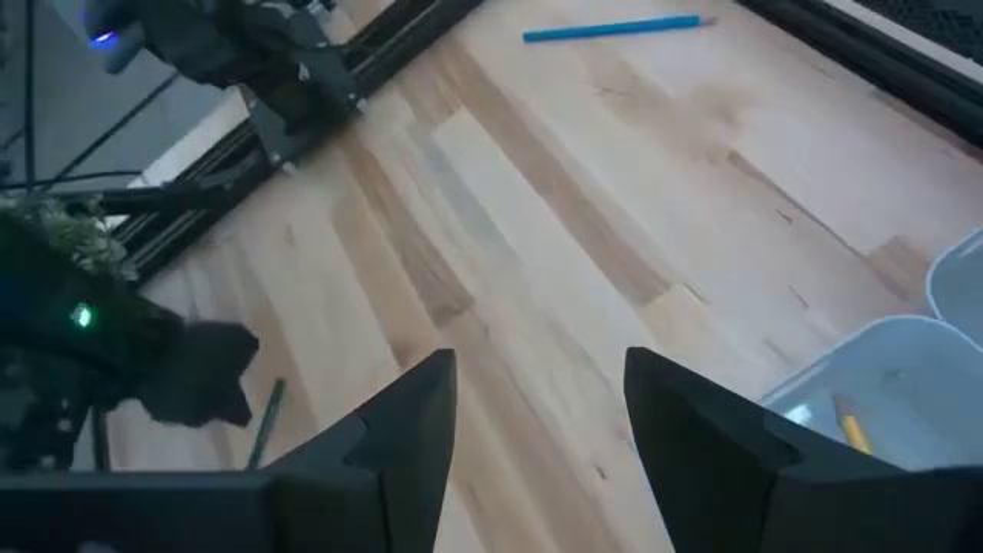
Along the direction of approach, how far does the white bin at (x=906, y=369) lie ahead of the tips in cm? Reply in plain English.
12.7 cm in the pointing direction.
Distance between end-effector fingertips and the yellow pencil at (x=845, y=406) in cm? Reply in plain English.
My estimate: 26.4 cm.
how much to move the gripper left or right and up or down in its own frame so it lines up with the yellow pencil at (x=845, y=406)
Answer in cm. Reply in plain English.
Move 19.1 cm right and 11.2 cm down.
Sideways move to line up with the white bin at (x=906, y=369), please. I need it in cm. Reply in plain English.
I'd say 20.3 cm right.
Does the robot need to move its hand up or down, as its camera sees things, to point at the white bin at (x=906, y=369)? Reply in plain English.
Down, as the camera sees it.
